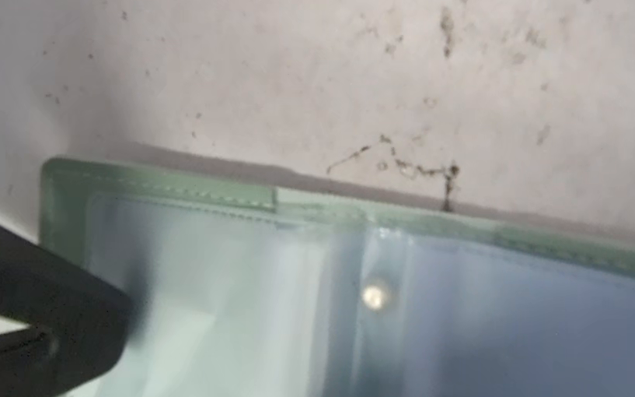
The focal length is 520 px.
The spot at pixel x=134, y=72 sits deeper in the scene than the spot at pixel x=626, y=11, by 3.9 cm.
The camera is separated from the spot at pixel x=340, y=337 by 10.4 cm.
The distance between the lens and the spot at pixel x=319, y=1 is 10.1 cm.
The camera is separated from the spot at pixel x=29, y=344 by 10.3 cm.
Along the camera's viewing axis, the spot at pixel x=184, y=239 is 11.6 cm out.
